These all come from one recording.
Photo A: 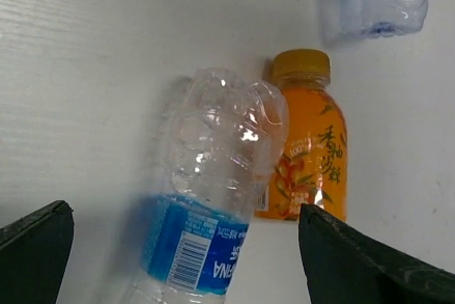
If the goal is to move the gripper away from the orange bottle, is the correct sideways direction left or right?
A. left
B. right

A

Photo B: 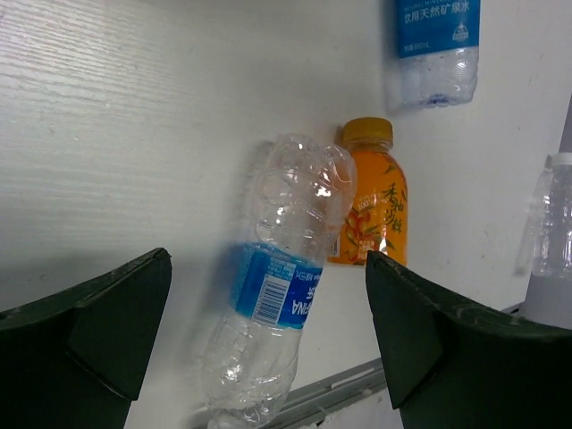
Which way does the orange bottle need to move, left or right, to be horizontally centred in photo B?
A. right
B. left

B

